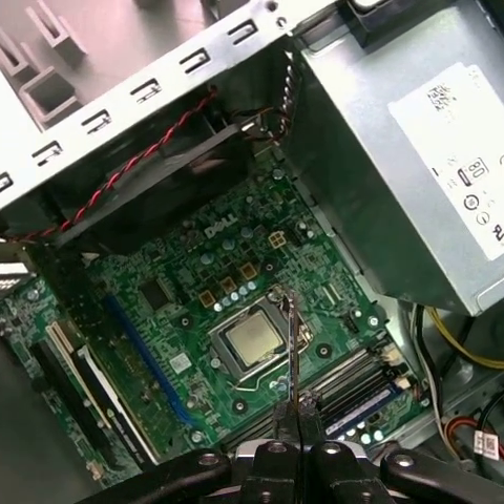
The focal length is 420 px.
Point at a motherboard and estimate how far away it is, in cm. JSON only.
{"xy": [152, 349], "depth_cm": 31.0}
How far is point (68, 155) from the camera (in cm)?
15.6
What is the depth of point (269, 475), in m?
0.097
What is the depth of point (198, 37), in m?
0.158
